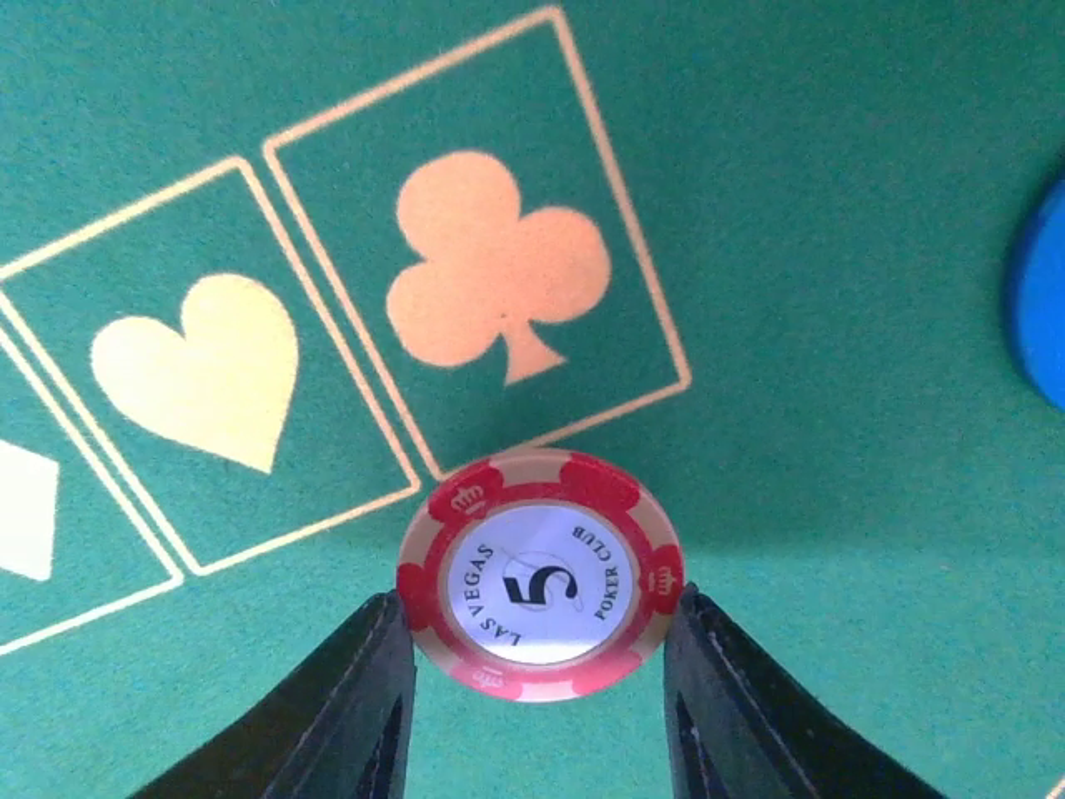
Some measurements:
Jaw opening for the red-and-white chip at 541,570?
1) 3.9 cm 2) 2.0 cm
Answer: 1)
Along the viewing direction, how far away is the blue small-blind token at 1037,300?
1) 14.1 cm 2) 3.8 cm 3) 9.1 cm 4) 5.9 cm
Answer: 3)
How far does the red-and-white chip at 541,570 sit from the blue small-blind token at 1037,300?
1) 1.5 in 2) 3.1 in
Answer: 2)
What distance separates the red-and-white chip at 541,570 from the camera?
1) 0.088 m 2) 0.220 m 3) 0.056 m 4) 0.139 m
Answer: 1)
